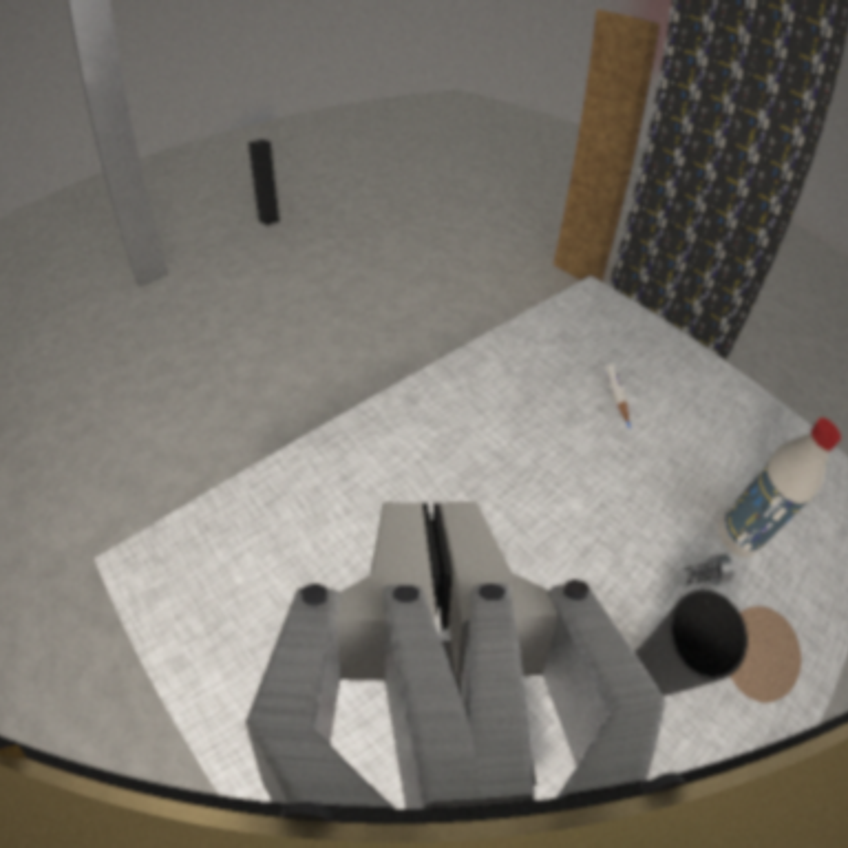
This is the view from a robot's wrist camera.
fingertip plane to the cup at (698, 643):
16.9 cm
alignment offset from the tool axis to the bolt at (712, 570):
30.6 cm right and 19.2 cm down
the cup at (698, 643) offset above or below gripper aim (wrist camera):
21.4 cm down
